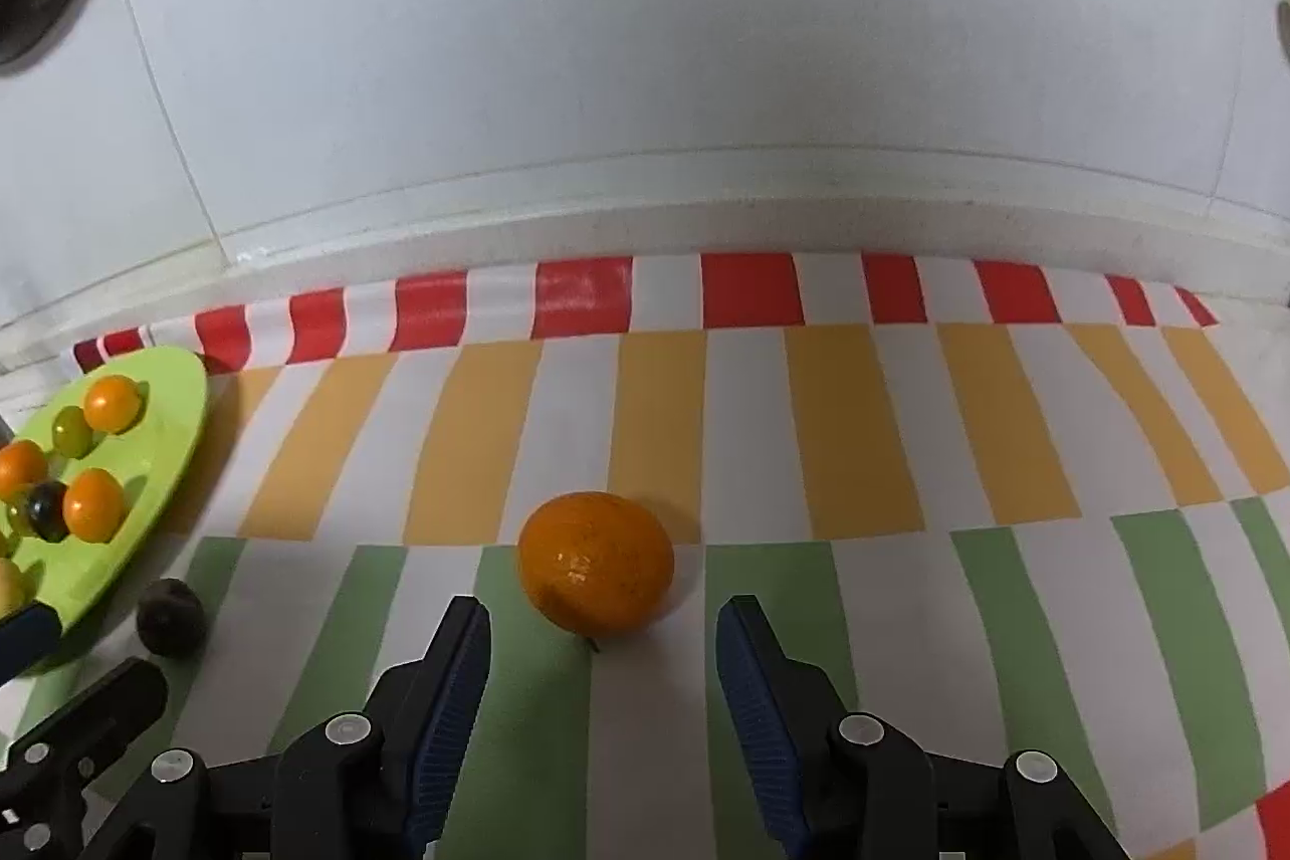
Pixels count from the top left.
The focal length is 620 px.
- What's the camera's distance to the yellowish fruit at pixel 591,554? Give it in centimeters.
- 14.9 cm
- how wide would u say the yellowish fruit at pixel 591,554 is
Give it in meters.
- 0.040 m
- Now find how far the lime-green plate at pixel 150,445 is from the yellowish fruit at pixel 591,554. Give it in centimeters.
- 25.0 cm
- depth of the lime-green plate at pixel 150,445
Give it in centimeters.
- 25.2 cm
